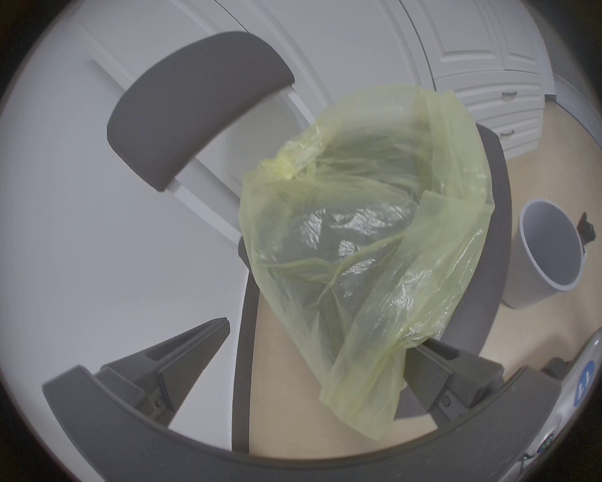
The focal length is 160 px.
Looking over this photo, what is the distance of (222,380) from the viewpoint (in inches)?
18.57

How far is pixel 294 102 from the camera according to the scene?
316 mm

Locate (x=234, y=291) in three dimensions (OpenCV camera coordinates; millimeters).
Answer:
(-313, 232, 717)

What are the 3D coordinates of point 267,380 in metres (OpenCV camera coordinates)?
(-0.138, 0.572, 0.538)

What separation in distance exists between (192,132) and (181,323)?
583 millimetres

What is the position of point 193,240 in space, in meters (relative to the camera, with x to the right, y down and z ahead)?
(-0.457, -0.006, 0.616)

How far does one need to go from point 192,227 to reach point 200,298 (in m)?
0.304

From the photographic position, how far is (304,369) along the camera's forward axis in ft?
1.627

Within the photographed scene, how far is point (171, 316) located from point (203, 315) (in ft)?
0.413

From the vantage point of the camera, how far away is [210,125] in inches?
9.04

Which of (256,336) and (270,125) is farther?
(256,336)

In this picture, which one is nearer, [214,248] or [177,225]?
[177,225]

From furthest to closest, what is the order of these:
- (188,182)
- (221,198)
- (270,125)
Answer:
(221,198), (188,182), (270,125)

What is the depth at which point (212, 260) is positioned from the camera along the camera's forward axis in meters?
0.670

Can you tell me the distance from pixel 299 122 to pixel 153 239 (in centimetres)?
63.4

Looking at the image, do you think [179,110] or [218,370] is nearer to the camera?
[179,110]

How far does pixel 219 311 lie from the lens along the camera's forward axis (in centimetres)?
61.1

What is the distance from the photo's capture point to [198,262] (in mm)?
606

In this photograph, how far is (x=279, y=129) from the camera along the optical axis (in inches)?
16.92

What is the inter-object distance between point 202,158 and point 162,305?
53.1 centimetres

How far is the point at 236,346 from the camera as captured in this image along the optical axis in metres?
0.598

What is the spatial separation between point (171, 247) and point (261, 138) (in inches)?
20.15

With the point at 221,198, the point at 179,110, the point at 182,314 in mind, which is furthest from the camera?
the point at 221,198
